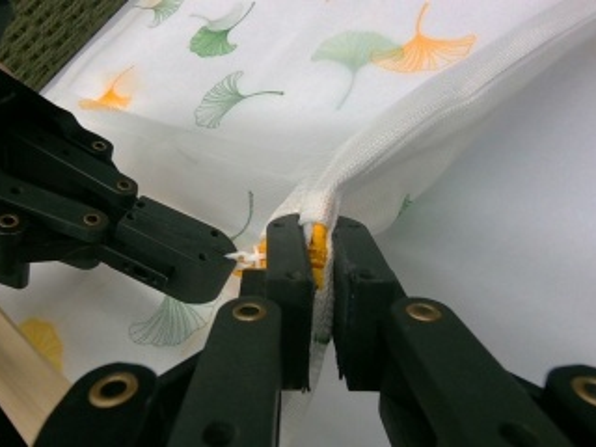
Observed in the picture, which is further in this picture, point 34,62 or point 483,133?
point 34,62

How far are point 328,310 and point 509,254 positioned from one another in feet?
0.34

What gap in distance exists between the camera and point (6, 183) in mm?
123

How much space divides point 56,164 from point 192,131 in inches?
5.21

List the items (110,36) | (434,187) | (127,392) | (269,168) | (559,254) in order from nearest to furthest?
(127,392)
(559,254)
(434,187)
(269,168)
(110,36)

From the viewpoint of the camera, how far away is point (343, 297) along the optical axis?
0.08 m

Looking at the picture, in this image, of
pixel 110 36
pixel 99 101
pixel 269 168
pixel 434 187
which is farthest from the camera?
pixel 110 36

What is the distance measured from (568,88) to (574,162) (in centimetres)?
4.4

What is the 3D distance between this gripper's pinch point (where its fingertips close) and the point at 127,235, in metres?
0.06

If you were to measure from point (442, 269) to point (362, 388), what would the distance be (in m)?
0.10

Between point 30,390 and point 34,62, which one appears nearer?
point 30,390

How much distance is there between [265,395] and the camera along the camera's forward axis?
5.3 cm

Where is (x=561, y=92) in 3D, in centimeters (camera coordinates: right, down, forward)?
(12.3, -6.2, 19.5)

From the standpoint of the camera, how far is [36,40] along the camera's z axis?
355mm

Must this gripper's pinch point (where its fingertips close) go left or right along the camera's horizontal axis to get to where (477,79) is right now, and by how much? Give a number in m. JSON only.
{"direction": "right", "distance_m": 0.053}

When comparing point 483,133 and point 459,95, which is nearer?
point 459,95

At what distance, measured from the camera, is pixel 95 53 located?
1.225 ft

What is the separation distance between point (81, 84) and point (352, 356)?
0.37 meters

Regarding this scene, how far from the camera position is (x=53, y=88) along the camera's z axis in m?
0.37

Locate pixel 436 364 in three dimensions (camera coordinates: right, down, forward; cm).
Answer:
(2.0, 2.0, 5.8)

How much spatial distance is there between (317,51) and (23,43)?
27.5cm

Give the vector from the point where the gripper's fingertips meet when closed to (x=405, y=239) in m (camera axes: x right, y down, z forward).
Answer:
(0.044, 0.001, 0.069)

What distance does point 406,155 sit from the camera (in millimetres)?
131

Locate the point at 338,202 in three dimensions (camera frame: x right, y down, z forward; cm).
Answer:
(1.1, -0.6, 11.3)

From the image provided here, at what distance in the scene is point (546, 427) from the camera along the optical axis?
4.8cm

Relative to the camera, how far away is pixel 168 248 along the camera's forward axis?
13.5 centimetres

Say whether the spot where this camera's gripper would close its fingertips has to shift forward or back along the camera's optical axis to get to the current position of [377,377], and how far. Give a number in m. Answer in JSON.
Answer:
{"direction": "back", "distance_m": 0.034}
